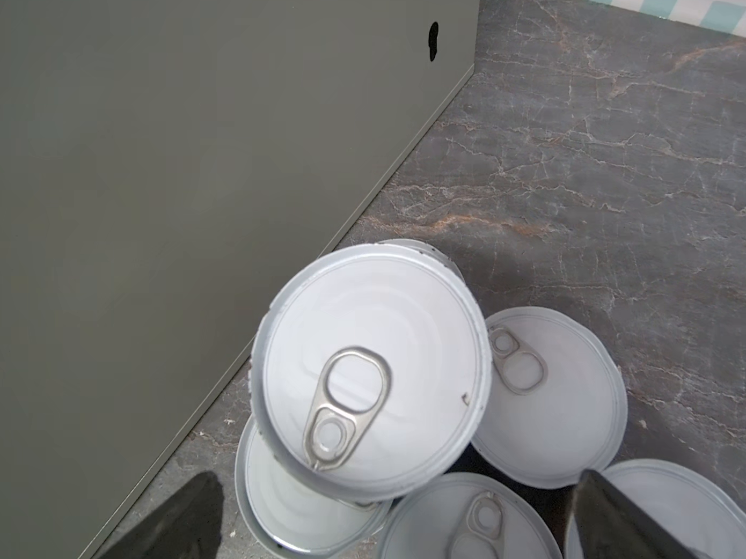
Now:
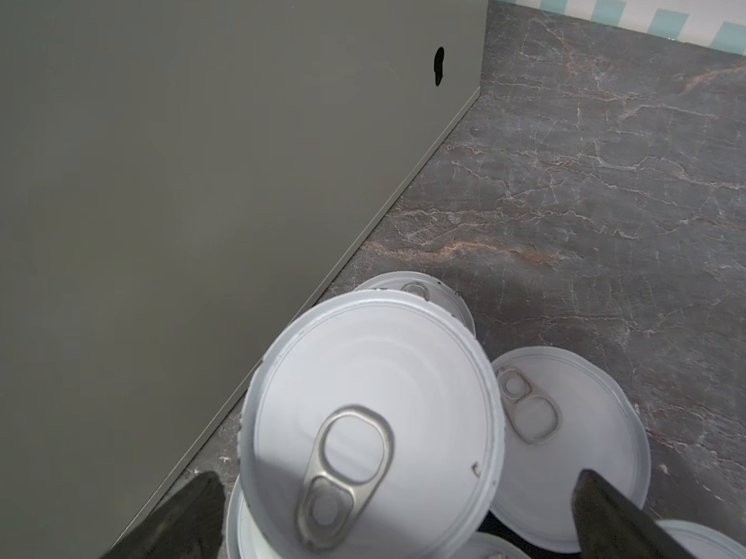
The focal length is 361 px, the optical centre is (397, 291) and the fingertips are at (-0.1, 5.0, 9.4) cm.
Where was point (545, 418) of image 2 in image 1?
[531, 372]
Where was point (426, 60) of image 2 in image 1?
[420, 35]
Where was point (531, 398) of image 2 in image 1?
[519, 354]
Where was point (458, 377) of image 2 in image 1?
[450, 322]
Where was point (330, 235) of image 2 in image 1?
[328, 208]
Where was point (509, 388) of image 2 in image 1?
[498, 345]
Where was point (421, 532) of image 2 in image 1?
[416, 451]
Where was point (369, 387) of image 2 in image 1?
[369, 331]
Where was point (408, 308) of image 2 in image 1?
[405, 262]
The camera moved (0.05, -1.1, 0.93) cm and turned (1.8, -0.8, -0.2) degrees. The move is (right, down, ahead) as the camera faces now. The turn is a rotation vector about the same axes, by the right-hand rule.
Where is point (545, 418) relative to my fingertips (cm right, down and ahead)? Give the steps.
In image 1: (531, 372)
Lens distortion: small, but non-square pixels can throw off triangulation
Estimated depth ≈ 15.6 cm
Right of the camera ≈ 6.4 cm
Down from the camera ≈ 5.2 cm
Offset = (right, down, depth) − fingertips = (6.4, 5.2, 15.6) − (-0.1, 5.0, 9.4) = (6.5, 0.2, 6.2) cm
Would the fingertips close on that exact spot? no
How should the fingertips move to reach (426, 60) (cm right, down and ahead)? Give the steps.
In image 1: (420, 35)
Lens distortion: small
With the camera's turn undone = (420, 35) rotated by (-1.8, 0.8, 0.2) degrees = (425, 52)
Parallax in y = 52 − 60 = -8 px, too small to triangulate
Estimated depth ≈ 24.3 cm
Right of the camera ≈ 1.9 cm
Down from the camera ≈ -14.5 cm
Offset = (right, down, depth) − fingertips = (1.9, -14.5, 24.3) − (-0.1, 5.0, 9.4) = (2.0, -19.5, 14.9) cm
Would the fingertips close on that exact spot? no
